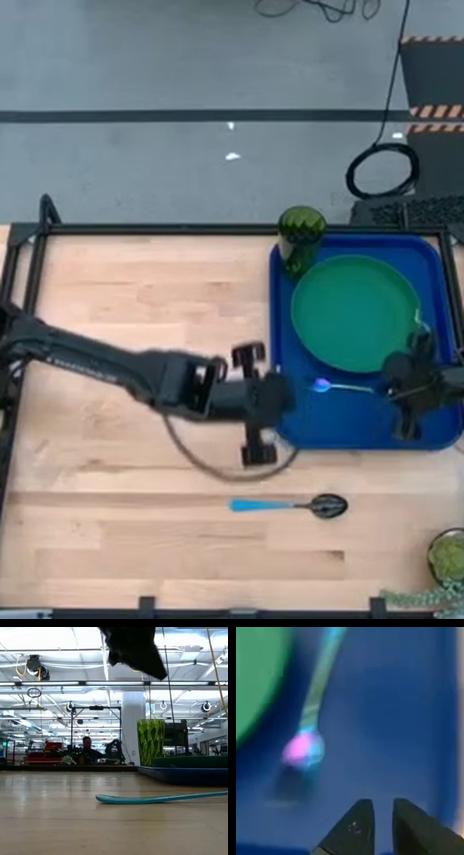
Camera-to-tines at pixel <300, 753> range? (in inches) 11.4
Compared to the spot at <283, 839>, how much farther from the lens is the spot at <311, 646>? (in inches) 2.6
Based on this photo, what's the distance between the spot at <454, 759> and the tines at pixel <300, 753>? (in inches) 4.6
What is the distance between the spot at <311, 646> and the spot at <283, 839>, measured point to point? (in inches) 6.7
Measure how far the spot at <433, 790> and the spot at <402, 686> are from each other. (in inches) 3.5
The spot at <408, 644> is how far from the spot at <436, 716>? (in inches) 2.9
